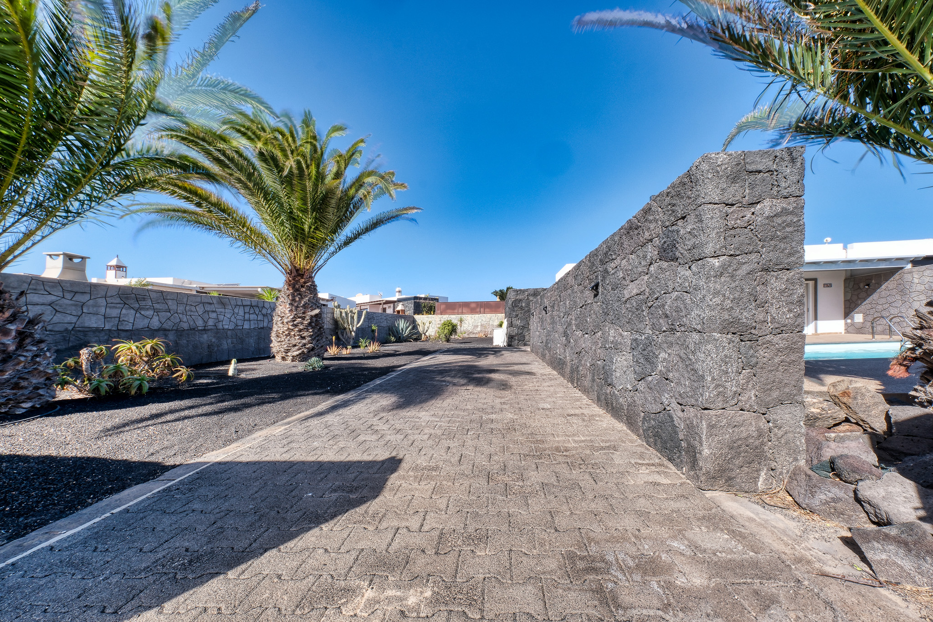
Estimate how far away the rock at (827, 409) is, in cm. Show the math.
Opposite edges: (804, 414), (845, 414)
Actual span ≈ 32.7 cm
Apparent span = 845 − 804 = 41 px
Focal length ≈ 350 px
Depth = focal length × actual span / apparent span = 350 × 32.7 / 41 = 279.1 cm
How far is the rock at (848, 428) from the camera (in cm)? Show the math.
Opposite edges: (829, 428), (863, 428)
Actual span ≈ 26.1 cm
Apparent span = 863 − 829 = 34 px
Depth = focal length × actual span / apparent span = 350 × 26.1 / 34 = 268.7 cm
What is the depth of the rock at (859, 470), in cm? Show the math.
Opposite edges: (834, 470), (881, 471)
Actual span ≈ 28.4 cm
Apparent span = √((881 − 834)² + (471 − 470)²) = 47 px
Depth = focal length × actual span / apparent span = 350 × 28.4 / 47 = 211.5 cm
